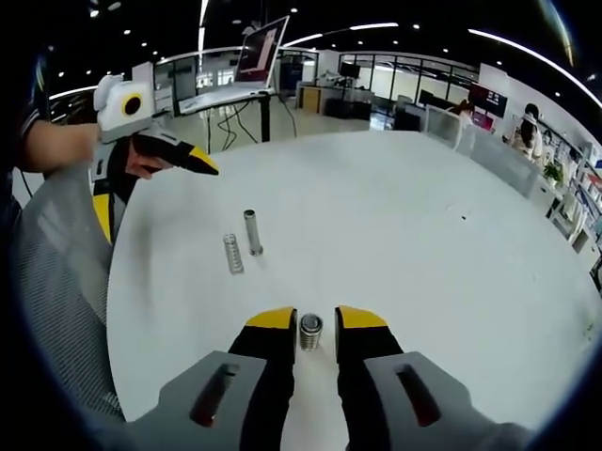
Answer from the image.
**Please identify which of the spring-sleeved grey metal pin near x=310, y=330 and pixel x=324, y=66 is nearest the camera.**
The spring-sleeved grey metal pin near x=310, y=330.

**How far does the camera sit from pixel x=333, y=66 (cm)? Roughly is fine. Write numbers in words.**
Four hundred forty-one centimetres.

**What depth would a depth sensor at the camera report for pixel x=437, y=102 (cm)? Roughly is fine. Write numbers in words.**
Three hundred twenty-nine centimetres.

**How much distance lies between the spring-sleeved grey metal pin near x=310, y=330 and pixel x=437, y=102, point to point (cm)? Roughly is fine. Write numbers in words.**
Five hundred twenty-two centimetres.

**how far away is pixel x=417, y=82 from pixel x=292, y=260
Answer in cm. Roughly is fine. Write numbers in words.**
Five hundred eighty-eight centimetres.

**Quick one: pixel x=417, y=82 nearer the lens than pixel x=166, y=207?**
Nope.

